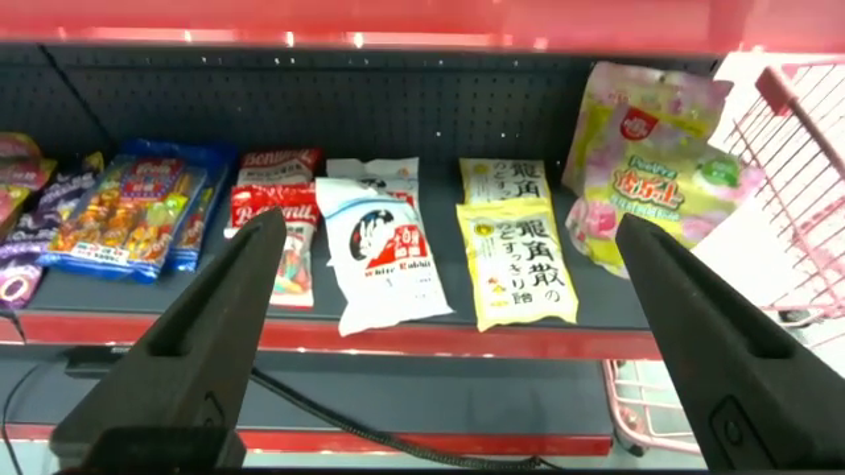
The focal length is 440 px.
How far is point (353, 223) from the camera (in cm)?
45.7
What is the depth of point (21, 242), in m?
0.50
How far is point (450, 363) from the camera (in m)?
0.74
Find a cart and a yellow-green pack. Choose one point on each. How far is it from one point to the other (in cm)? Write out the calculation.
Cart: at (784, 137), depth ≈ 43.7 cm
Yellow-green pack: at (523, 292), depth ≈ 45.0 cm
Offset across the image ≈ 30.6 cm
Depth offset = 45.0 − 43.7 = 1.3 cm
Distance = √(offset across the image² + depth offset²) = √(30.6² + 1.3²) = 30.6 cm
